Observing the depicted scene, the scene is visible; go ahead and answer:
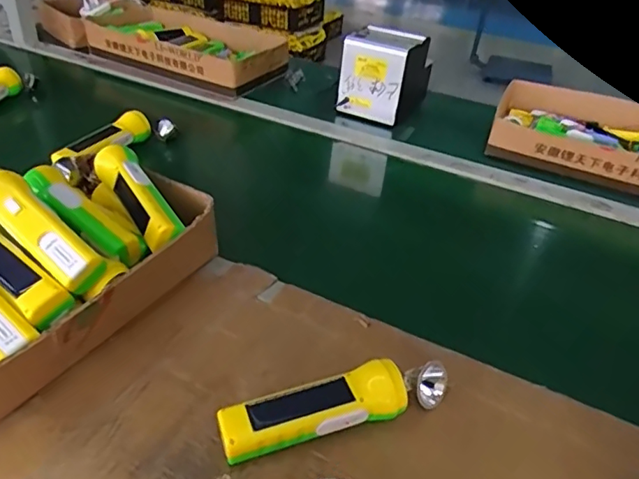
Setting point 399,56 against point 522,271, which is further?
point 522,271

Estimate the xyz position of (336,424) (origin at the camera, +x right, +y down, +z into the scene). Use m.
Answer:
(0.014, 0.159, 0.462)

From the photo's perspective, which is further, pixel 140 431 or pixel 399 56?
pixel 399 56

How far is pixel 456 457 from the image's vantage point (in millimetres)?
481

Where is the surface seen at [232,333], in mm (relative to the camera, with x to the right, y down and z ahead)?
(-92, 99, 562)

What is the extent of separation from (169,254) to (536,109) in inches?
30.51

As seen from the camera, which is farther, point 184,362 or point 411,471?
point 184,362

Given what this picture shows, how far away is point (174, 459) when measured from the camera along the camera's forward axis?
0.450 metres

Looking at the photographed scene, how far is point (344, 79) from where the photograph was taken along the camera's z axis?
1.007 meters

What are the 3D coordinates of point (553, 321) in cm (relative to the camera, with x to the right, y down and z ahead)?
(45.8, 16.1, 107.3)

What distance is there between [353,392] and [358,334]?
4.38 inches

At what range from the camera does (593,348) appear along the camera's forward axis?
1044 millimetres

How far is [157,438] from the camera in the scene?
0.466 m

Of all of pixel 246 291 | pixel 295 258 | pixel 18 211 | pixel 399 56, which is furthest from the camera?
pixel 295 258

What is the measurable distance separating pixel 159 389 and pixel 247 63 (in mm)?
724

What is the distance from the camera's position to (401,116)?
1.005 meters

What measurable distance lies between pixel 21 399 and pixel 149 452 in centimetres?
12.6

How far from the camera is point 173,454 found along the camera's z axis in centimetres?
45.3

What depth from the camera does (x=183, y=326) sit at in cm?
56.8

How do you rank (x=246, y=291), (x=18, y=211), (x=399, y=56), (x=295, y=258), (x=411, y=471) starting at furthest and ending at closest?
1. (x=295, y=258)
2. (x=399, y=56)
3. (x=246, y=291)
4. (x=18, y=211)
5. (x=411, y=471)

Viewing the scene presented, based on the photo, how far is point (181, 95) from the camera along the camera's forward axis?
1.116 meters

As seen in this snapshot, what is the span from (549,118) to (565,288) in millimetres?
326

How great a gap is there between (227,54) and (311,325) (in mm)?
806
